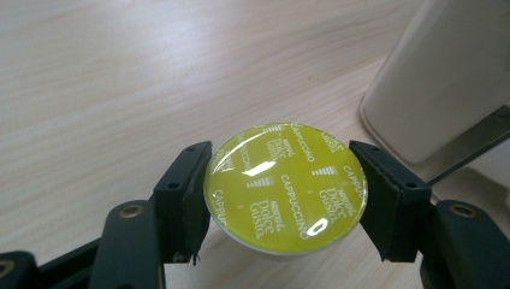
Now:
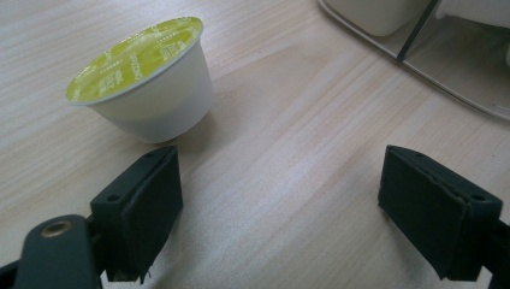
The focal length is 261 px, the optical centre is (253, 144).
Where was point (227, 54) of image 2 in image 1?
hidden
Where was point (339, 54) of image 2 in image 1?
hidden
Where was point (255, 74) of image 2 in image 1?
hidden
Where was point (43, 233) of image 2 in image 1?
on the gripper
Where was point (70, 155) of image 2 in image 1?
hidden
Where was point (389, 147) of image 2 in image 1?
on the gripper
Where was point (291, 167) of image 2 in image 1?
[347, 276]
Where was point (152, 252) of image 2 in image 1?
on the gripper
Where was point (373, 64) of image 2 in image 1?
hidden
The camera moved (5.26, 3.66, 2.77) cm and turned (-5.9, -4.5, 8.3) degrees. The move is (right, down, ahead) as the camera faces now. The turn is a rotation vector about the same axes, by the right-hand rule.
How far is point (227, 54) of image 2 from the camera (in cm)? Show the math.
Match in image 1: hidden, so can't triangulate
Estimated depth ≈ 14.2 cm
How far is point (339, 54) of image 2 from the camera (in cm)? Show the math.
Match in image 1: hidden, so can't triangulate
Estimated depth ≈ 14.3 cm
